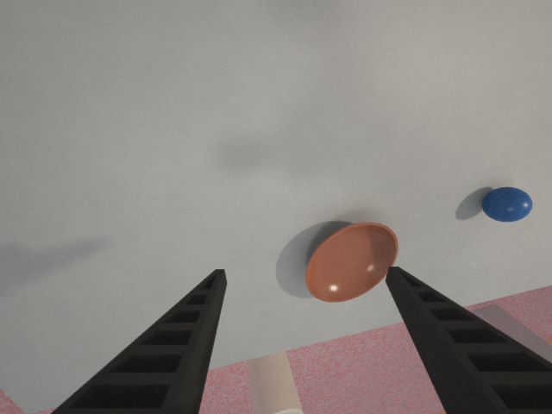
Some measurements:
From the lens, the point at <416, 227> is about 27.9 cm away.
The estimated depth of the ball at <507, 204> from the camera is 25.3 cm.
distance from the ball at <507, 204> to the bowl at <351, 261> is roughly 18.6 cm
